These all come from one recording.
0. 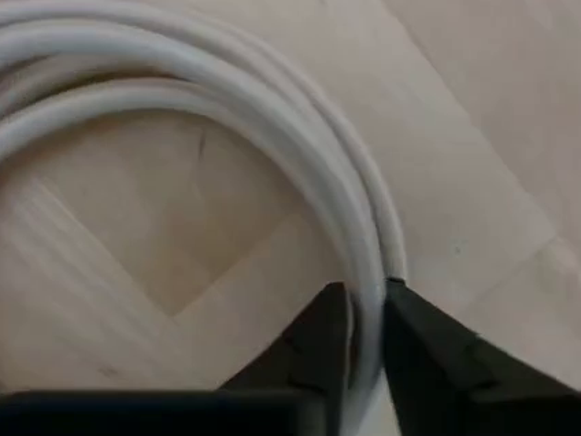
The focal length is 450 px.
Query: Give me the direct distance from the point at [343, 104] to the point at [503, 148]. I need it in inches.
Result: 1.7 inches
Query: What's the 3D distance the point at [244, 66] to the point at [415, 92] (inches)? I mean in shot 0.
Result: 1.7 inches
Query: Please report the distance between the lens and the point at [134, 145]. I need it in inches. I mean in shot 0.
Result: 4.4 inches
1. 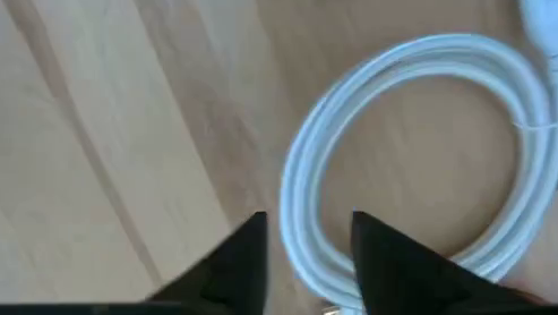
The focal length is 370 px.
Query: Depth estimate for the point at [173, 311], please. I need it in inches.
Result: 1.4 inches
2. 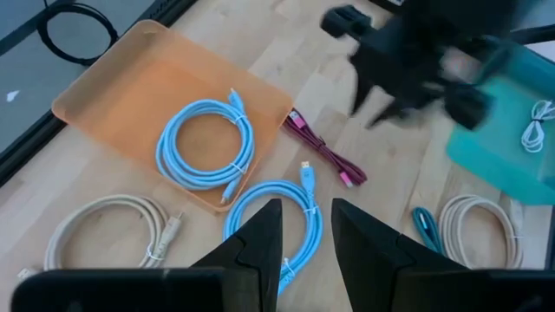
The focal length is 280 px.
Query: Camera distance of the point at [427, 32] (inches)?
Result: 9.2 inches
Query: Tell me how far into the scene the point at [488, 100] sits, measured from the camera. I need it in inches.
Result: 9.9 inches
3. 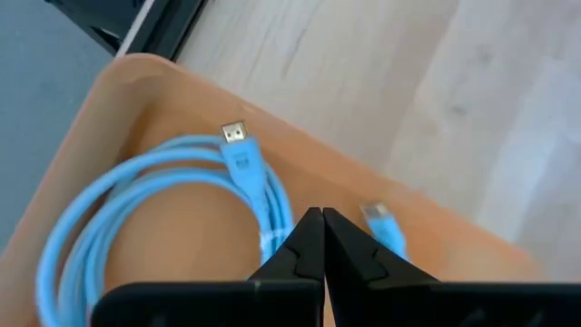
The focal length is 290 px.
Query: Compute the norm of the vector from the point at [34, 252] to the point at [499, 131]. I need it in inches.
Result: 12.6 inches
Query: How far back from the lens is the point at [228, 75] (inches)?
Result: 7.4 inches
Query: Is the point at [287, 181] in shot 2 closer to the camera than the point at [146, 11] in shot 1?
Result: nope
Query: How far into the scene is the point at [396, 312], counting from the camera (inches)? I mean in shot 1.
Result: 3.0 inches
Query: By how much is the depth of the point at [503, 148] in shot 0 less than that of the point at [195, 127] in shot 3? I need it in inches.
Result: 2.9 inches
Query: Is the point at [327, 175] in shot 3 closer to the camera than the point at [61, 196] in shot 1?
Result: nope
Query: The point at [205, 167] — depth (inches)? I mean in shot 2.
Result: 16.0 inches
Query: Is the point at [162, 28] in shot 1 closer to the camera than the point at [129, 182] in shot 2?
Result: yep
